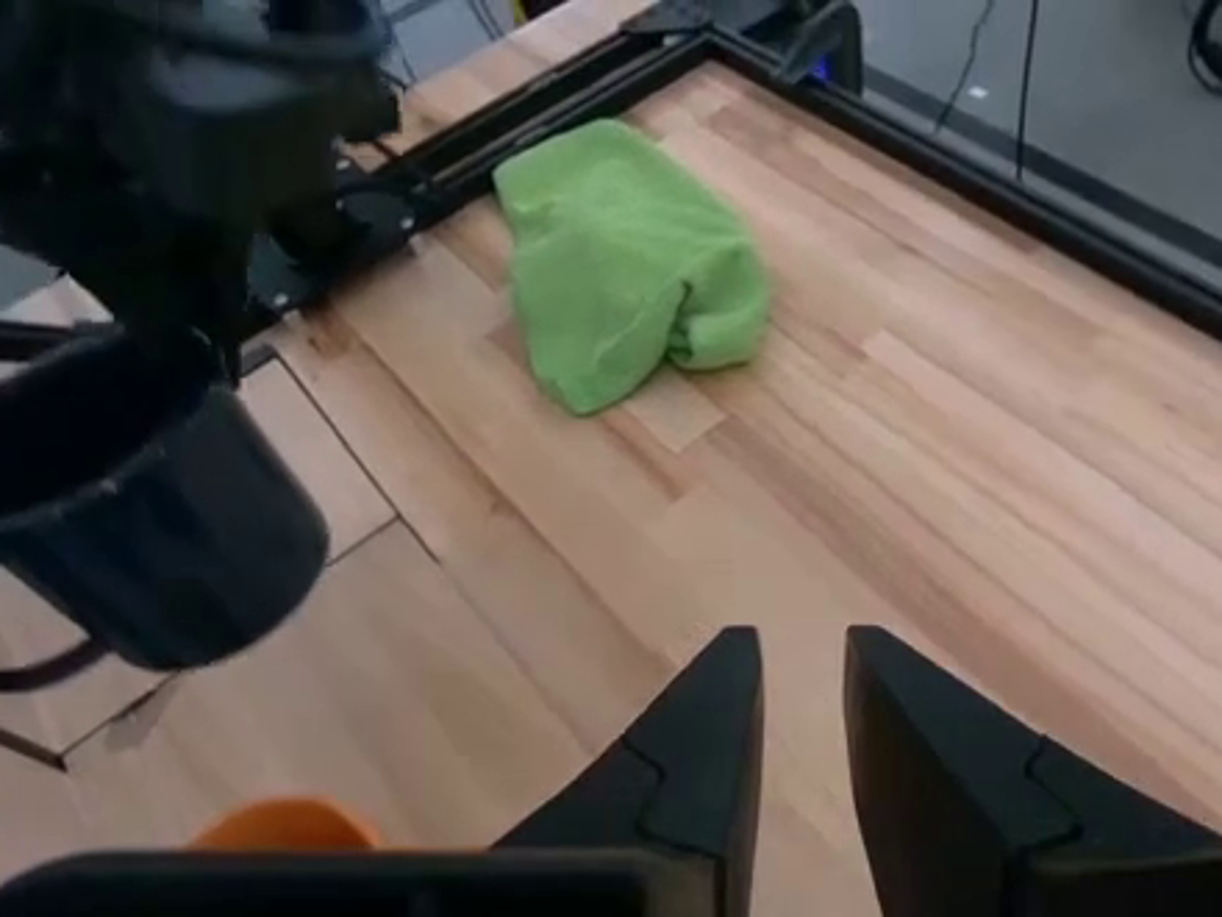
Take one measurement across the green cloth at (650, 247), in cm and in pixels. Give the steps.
Physical size ≈ 16.6 cm
Endpoints: (508, 297), (739, 217)
Apparent size = √((739 − 508)² + (297 − 217)²) = 244 px
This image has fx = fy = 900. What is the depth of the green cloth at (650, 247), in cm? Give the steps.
Depth = focal length × physical size ÷ apparent size = 900 × 16.6 ÷ 244 = 61.2 cm
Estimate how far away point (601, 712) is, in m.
0.464
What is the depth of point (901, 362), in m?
0.574
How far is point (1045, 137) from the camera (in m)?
2.100
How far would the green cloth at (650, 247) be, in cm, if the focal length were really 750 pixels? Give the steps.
Depth = focal length × physical size ÷ apparent size = 750 × 16.6 ÷ 244 = 51.0 cm
